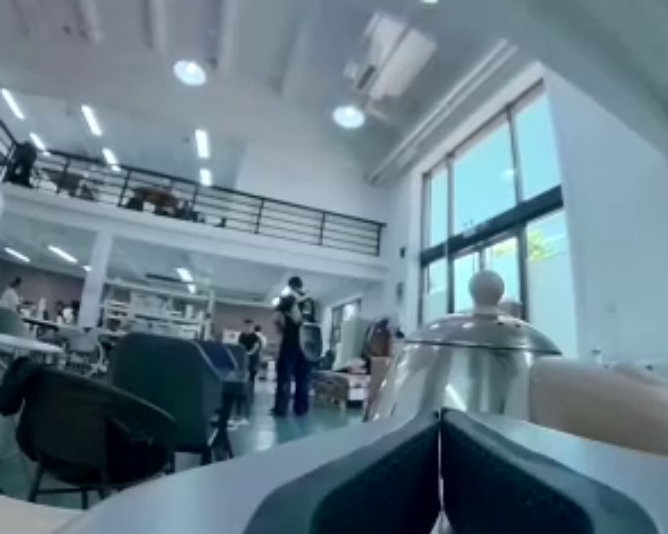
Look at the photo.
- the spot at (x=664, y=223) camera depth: 1.8 m
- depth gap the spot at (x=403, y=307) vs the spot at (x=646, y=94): 4.4 m
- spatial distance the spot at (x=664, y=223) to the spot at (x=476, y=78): 3.3 m
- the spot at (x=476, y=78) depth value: 4.0 m
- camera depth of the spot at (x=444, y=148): 5.6 m
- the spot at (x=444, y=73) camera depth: 4.7 m
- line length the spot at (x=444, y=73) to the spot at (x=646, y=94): 3.8 m
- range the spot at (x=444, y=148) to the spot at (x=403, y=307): 2.9 m
